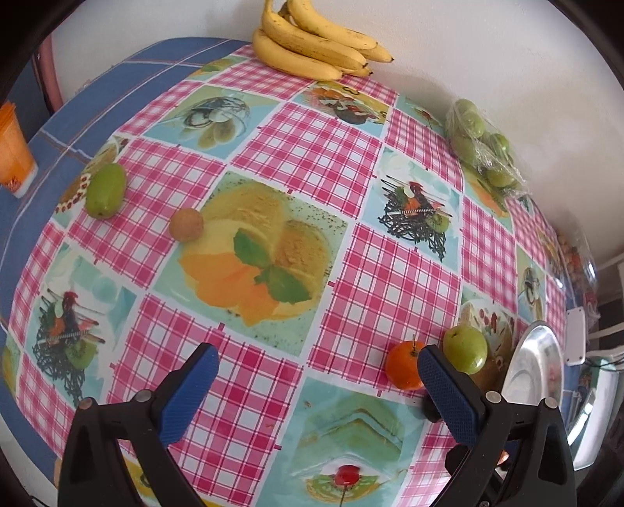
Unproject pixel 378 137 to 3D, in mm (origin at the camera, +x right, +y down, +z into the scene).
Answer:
(75, -167, 250)

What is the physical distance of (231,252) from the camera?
0.551 ft

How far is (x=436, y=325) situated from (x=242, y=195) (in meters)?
0.203

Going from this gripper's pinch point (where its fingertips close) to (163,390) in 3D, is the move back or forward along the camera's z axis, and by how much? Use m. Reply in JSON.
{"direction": "back", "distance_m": 0.066}

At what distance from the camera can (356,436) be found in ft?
0.484

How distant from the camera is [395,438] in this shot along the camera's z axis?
0.503 feet

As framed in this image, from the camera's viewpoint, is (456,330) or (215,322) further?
(456,330)

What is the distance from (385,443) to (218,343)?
14.9 cm

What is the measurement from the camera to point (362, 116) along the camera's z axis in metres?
0.259

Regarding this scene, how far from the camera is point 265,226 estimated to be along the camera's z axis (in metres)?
0.181

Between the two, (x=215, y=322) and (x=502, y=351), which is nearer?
(x=215, y=322)

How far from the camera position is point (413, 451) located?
15.2 centimetres

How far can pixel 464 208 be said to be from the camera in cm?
25.6

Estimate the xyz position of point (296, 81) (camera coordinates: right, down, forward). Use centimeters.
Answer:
(-2.8, -27.6, 26.0)

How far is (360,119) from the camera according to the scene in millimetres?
255

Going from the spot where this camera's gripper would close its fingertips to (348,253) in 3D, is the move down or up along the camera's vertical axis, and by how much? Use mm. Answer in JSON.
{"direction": "up", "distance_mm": 52}

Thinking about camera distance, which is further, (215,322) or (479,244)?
(479,244)

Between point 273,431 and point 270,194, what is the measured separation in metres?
0.182

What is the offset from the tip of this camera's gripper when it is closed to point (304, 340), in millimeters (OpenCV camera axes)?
(-8, 11, 32)

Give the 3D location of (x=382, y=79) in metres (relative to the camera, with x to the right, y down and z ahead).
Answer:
(0.119, -0.354, 0.315)

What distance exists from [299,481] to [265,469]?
0.090 feet

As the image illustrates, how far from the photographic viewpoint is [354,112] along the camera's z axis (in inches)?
10.17

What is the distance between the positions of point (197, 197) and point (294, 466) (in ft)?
0.724

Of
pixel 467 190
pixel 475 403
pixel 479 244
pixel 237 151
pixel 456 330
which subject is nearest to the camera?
pixel 475 403

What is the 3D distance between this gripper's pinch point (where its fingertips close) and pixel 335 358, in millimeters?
43

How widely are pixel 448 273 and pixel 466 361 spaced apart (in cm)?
9.1

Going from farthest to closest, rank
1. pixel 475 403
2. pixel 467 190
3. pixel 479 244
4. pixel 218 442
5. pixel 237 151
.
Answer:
1. pixel 467 190
2. pixel 479 244
3. pixel 237 151
4. pixel 218 442
5. pixel 475 403
